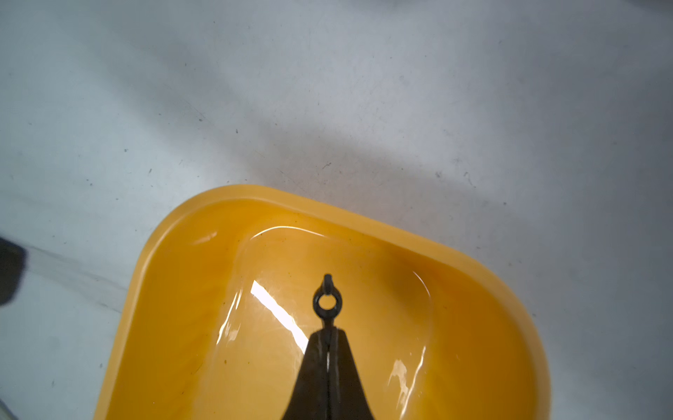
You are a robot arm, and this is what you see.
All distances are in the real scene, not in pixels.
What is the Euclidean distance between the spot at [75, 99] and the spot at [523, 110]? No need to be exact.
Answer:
298 mm
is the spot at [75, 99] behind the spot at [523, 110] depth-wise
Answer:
yes
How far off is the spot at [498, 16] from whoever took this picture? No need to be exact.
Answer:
143 mm
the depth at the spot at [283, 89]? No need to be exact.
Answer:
154 mm
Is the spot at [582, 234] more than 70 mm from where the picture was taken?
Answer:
yes
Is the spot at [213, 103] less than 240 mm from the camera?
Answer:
yes
